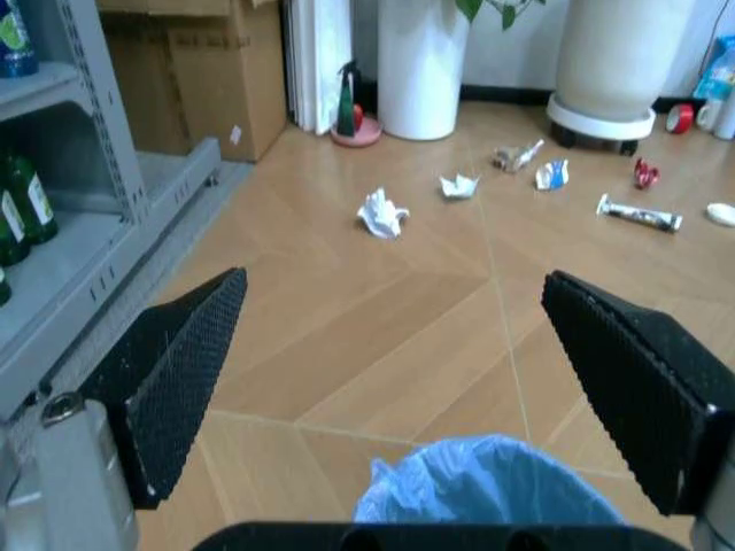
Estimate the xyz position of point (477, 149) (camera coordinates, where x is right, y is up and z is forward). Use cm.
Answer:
(43.8, 37.4, 145.0)

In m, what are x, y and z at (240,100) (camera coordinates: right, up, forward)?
(-0.407, 0.434, 1.208)

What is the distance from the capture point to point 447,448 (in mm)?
314

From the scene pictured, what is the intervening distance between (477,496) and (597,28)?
1.444 meters

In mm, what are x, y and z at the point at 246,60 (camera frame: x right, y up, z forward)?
(-379, 518, 1175)

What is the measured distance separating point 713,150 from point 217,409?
1.920 m

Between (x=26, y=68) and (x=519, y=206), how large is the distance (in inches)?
46.96

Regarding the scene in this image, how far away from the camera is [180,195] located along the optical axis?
1016mm

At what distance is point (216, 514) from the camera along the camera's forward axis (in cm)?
52.4

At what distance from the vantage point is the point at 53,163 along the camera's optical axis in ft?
2.753

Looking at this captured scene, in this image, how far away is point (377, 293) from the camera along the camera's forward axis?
851mm

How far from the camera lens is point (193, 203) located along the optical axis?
1.090 metres

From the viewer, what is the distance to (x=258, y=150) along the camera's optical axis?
1319 millimetres

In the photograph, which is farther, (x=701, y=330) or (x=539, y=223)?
(x=539, y=223)

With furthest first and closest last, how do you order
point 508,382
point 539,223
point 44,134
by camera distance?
point 539,223 > point 44,134 > point 508,382

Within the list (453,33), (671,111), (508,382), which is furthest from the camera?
(671,111)

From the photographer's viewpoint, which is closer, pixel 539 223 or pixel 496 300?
pixel 496 300

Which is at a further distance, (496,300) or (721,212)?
(721,212)

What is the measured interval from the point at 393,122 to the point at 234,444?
116.6cm

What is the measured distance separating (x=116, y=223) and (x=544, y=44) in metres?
1.841

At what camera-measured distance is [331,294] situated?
848mm

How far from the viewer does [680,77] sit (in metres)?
1.728

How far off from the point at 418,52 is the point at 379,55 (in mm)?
184
